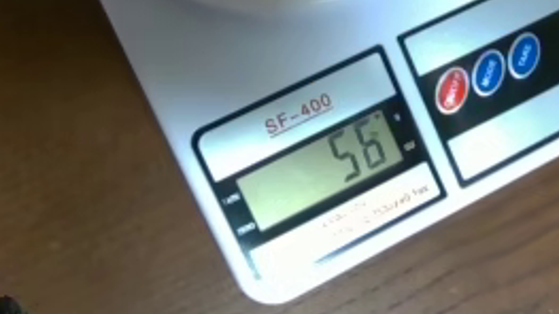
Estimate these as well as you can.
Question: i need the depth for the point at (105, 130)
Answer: 23.6cm

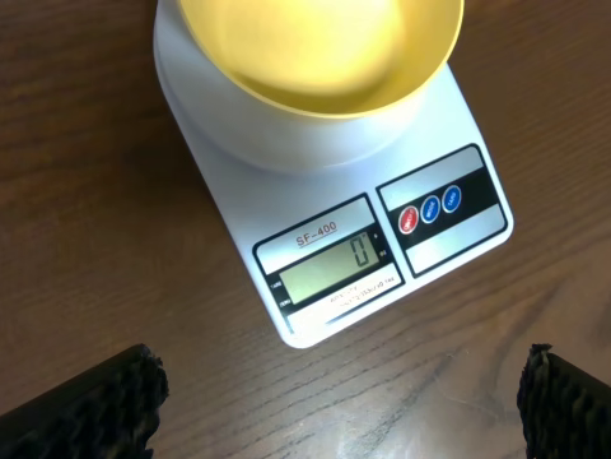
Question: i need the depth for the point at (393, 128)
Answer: 21.5cm

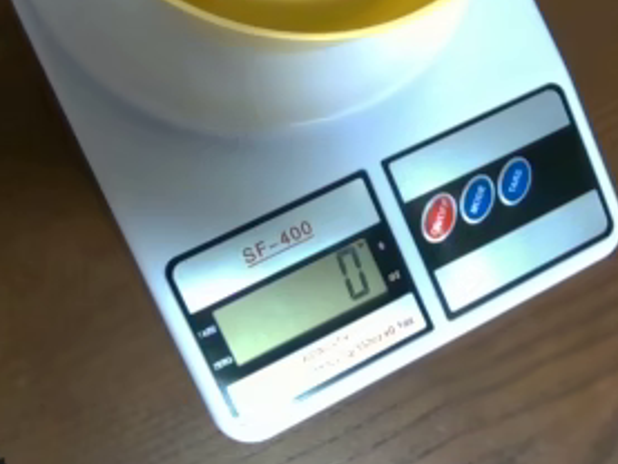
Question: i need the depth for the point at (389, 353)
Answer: 22.9cm

